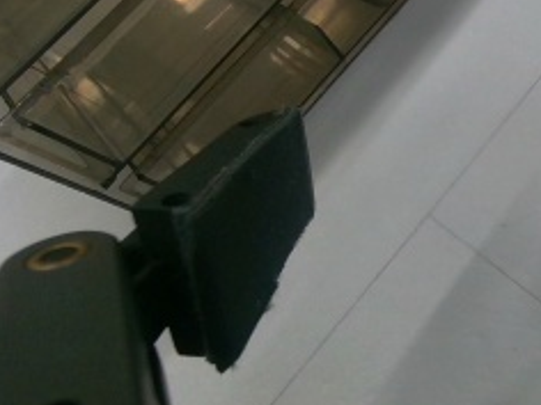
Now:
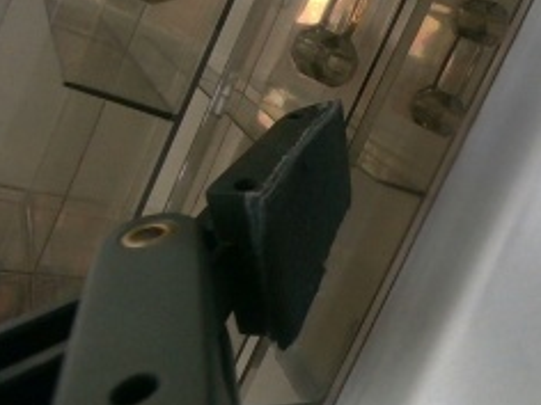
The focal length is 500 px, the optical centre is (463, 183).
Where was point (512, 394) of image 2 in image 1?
[387, 194]
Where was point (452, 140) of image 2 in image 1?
[376, 23]
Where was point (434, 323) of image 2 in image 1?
[329, 152]
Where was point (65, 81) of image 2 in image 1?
out of view
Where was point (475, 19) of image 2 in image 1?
out of view
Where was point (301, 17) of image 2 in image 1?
out of view
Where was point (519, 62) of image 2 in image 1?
out of view
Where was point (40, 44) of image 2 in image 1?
out of view
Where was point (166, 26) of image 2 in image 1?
out of view
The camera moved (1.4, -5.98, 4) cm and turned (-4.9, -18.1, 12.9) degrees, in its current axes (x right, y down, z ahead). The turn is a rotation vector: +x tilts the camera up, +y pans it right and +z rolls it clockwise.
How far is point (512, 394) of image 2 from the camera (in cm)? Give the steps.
In image 1: (387, 194)
Lens distortion: small
With the camera's turn undone = (387, 194) rotated by (4.9, 18.1, -12.9) degrees = (545, 150)
Disparity in y = 150 - 394 = -244 px
Pixels from centre = 150 - 183 = -33 px
Depth = (focal length * move down - pixels from centre * move ahead) / disparity = (500 * (-5.98) - (-33) * 4) / (-244) = (-2990 - (-132)) / (-244) = -2858 / (-244) = 11.7 cm
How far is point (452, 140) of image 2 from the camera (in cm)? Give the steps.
In image 1: (376, 23)
Lens distortion: small
With the camera's turn undone = (376, 23) rotated by (4.9, 18.1, -12.9) degrees = (495, -16)
Disparity in y = -16 - 140 = -156 px
Pixels from centre = -16 - 183 = -199 px
Depth = (focal length * move down - pixels from centre * move ahead) / disparity = (500 * (-5.98) - (-199) * 4) / (-156) = (-2990 - (-796)) / (-156) = -2194 / (-156) = 14.1 cm
